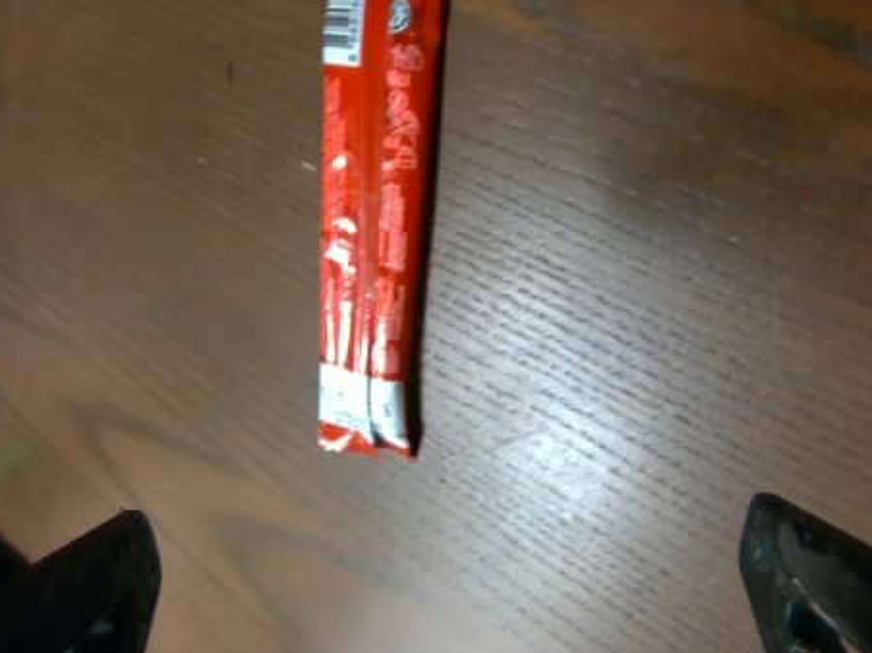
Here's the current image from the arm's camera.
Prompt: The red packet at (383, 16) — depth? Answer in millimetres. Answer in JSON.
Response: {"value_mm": 150}

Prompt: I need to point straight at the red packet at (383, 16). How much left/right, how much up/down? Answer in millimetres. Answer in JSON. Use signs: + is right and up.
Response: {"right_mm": -13, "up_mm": 77}

